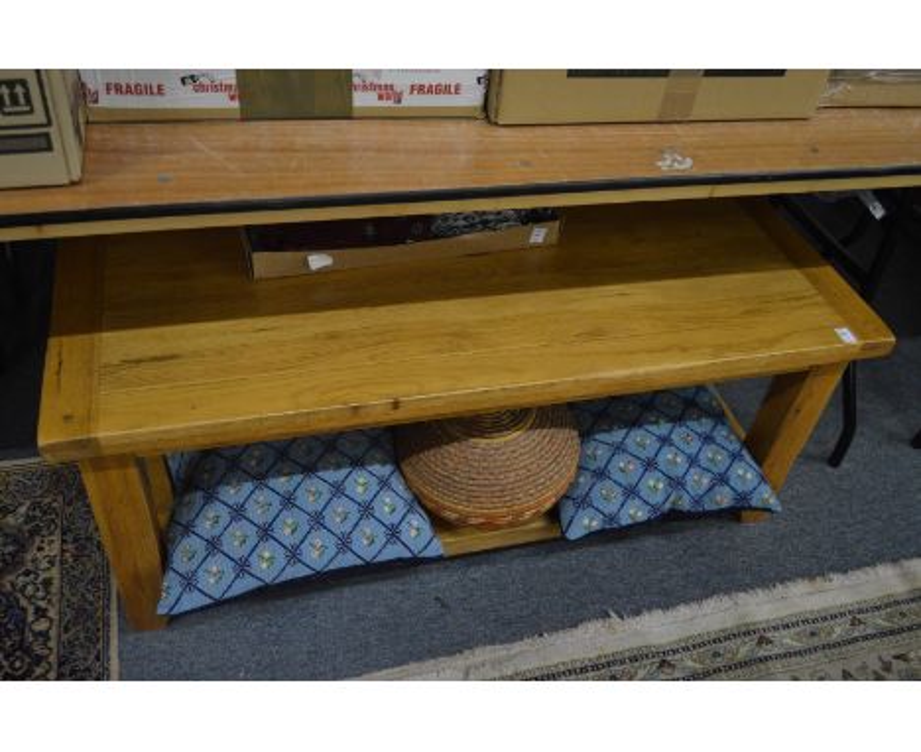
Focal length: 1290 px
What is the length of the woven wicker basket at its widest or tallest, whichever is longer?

around 0.29 meters

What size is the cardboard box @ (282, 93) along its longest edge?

around 0.58 meters

